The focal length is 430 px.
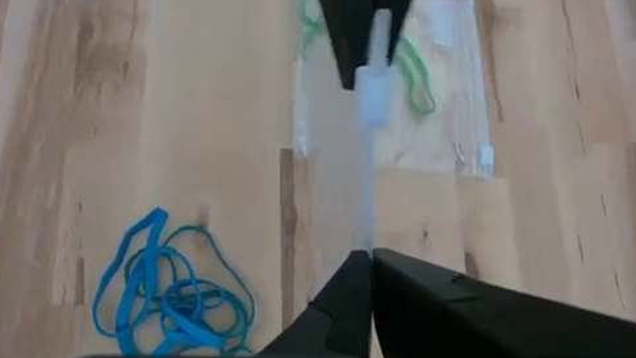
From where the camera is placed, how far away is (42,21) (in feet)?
0.945

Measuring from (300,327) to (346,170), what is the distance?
237 millimetres

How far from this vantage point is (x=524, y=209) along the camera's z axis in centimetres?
32.0

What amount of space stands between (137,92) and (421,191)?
207 millimetres

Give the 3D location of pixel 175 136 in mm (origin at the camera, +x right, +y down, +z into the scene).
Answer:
(-94, -28, 284)

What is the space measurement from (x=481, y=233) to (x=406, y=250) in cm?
6.1

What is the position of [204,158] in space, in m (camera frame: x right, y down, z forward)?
(-0.075, -0.013, 0.284)

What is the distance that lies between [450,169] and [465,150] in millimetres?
21

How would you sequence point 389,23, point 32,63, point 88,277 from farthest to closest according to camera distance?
1. point 32,63
2. point 88,277
3. point 389,23

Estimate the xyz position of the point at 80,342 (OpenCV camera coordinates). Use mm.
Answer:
(-135, 94, 242)

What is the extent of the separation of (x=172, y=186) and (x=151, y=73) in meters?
0.081

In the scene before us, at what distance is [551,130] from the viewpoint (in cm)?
34.4

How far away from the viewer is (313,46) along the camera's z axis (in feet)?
1.055

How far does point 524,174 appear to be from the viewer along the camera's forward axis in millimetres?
328

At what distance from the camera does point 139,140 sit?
0.279 meters

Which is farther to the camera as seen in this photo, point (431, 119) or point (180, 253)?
point (431, 119)

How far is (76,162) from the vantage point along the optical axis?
26.8 cm

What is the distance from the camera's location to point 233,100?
0.979 ft

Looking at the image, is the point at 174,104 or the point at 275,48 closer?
the point at 174,104

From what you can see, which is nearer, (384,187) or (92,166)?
(92,166)

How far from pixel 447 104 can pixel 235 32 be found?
168 mm

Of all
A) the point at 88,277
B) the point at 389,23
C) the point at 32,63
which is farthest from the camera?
the point at 32,63

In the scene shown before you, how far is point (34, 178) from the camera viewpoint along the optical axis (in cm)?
26.1
